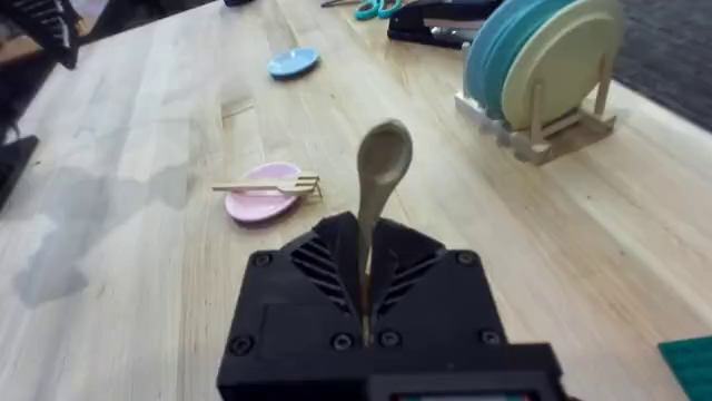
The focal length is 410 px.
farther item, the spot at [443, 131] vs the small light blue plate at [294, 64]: the small light blue plate at [294, 64]
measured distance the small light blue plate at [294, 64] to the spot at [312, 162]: 23.6 cm
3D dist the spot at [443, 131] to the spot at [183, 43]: 62.8 cm
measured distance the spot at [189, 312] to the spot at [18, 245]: 26.7 cm
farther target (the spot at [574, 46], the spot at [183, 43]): the spot at [183, 43]
